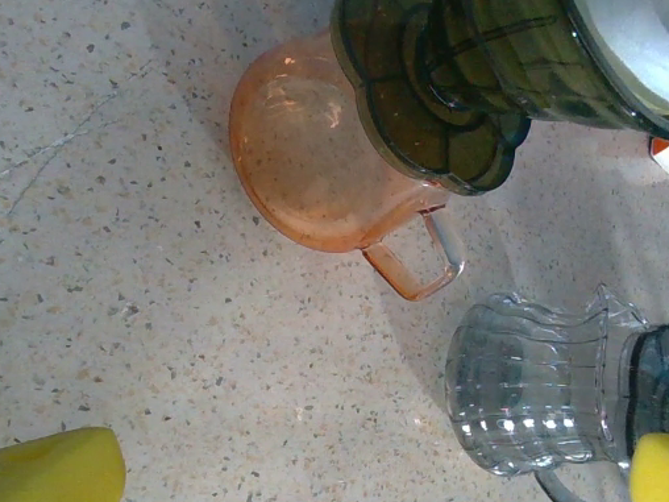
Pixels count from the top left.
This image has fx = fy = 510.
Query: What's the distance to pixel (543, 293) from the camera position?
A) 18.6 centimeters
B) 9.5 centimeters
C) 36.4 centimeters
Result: C)
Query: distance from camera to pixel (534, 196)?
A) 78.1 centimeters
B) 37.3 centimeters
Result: B)
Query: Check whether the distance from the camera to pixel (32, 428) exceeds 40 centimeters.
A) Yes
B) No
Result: B)
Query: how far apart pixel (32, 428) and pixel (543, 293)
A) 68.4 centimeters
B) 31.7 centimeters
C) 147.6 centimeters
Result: B)
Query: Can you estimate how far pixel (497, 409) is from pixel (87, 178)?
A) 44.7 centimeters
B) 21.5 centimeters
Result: B)
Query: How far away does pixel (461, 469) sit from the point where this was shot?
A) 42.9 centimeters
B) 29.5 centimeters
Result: B)
